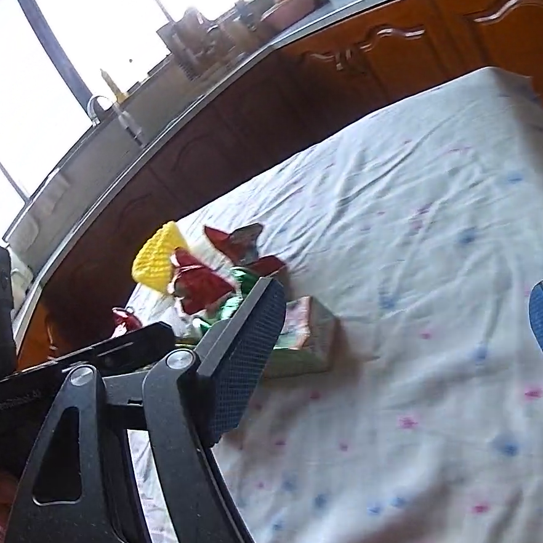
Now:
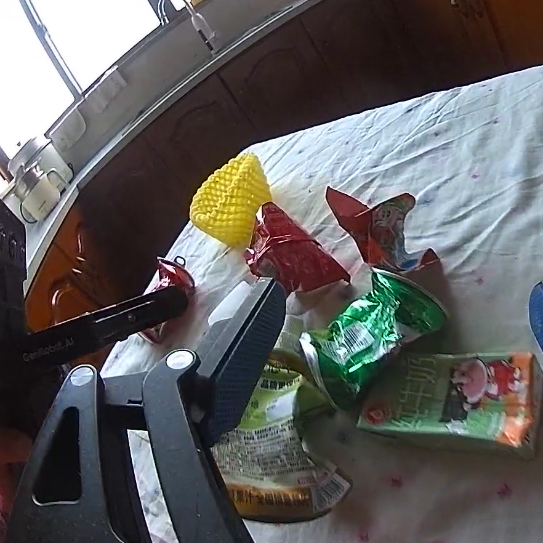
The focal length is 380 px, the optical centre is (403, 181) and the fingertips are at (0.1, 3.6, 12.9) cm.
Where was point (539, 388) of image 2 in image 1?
[329, 323]
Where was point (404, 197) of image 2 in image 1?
[256, 226]
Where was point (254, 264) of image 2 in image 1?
[173, 290]
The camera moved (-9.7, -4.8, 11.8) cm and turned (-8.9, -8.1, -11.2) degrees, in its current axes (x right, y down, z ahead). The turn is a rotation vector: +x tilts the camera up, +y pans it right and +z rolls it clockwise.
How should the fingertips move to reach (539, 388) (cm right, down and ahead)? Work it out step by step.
In image 1: (329, 323)
Lens distortion: too large to triangulate
Depth ~ 14.5 cm
Right of the camera ~ 6.1 cm
Down from the camera ~ 9.3 cm
From the fingertips = (right, down, depth) - fingertips = (6.1, 9.3, 14.5) - (0.1, 3.6, 12.9) = (6.0, 5.7, 1.6) cm
Would closing now pinch that exact spot? no
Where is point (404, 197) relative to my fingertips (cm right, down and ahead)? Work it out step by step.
In image 1: (256, 226)
Lens distortion: too large to triangulate
Depth ~ 24.9 cm
Right of the camera = (x - centre x) * depth / focal length = (404 - 403) * 24.9 / 380 = 0.1 cm
Down from the camera = (y - centre y) * depth / focal length = (197 - 181) * 24.9 / 380 = 1.0 cm
From the fingertips = (right, down, depth) - fingertips = (0.1, 1.0, 24.9) - (0.1, 3.6, 12.9) = (0.0, -2.6, 12.0) cm
Would closing now pinch that exact spot? no
